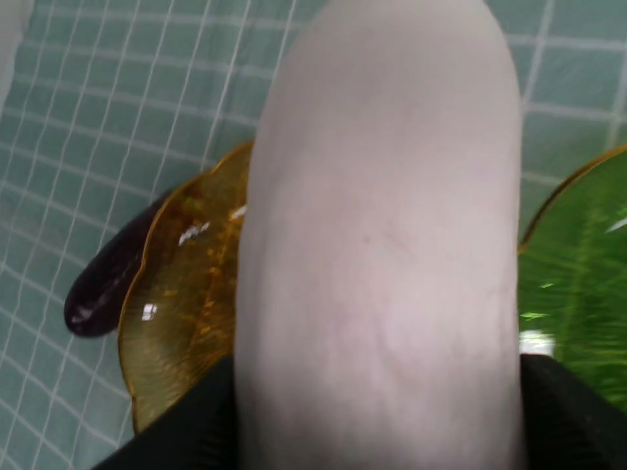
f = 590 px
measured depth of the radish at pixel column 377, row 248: 9 centimetres.
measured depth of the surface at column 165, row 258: 42 centimetres.
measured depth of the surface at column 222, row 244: 42 centimetres.
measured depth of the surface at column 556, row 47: 31 centimetres.
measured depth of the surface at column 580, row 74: 30 centimetres.
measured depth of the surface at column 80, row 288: 45 centimetres.
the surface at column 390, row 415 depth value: 9 centimetres.
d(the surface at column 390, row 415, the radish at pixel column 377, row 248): 3 centimetres.
